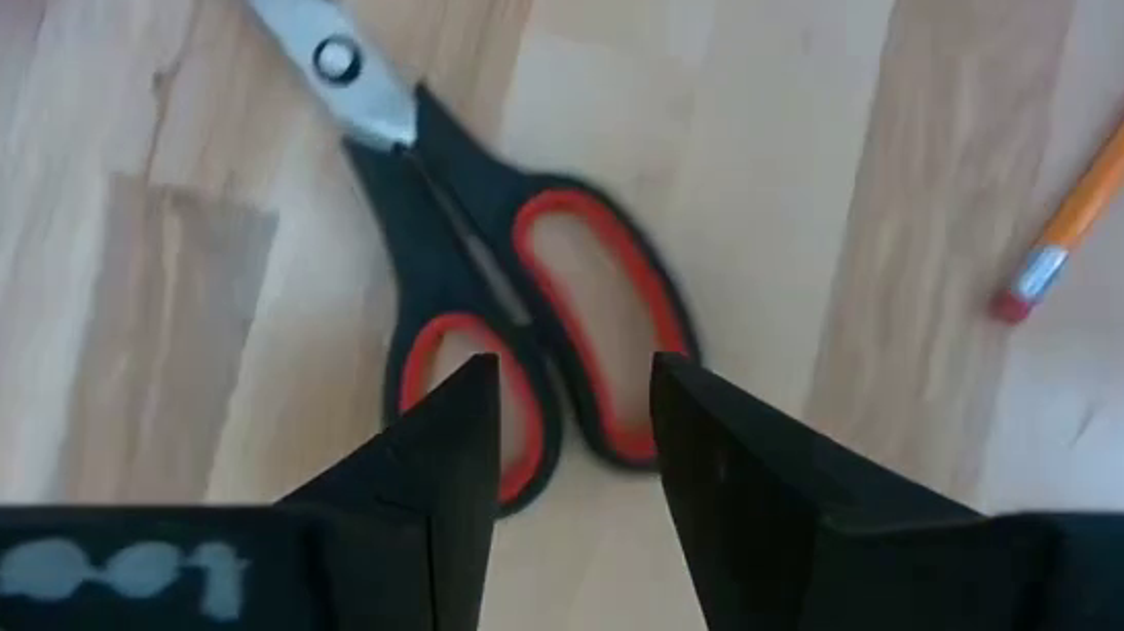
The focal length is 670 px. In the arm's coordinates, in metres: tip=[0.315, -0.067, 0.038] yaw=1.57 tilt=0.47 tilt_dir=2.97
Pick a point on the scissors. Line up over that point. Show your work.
Scissors: pixel (518, 336)
Where the gripper would land: (552, 372)
Offset right in the image: about -0.008 m
Offset up in the image: about 0.008 m
Image right, in the arm's axes = (cos(yaw), sin(yaw)) = (cos(1.57), sin(1.57)) = (0.001, 1.000)
Image up, in the arm's axes = (-sin(yaw), cos(yaw)) = (-1.000, 0.001)
Move = offset right * image right + offset up * image up = -0.008 * (0.001, 1.000) + 0.008 * (-1.000, 0.001) = (-0.008, -0.008) m
Goal = tip + move = (0.315, -0.067) + (-0.008, -0.008) = (0.307, -0.075) m
Length of the move = sqrt((-0.008)^2 + (-0.008)^2) = 0.011 m
Lined up to begin with (within 0.02 m)? 0.011 < 0.02, so yes
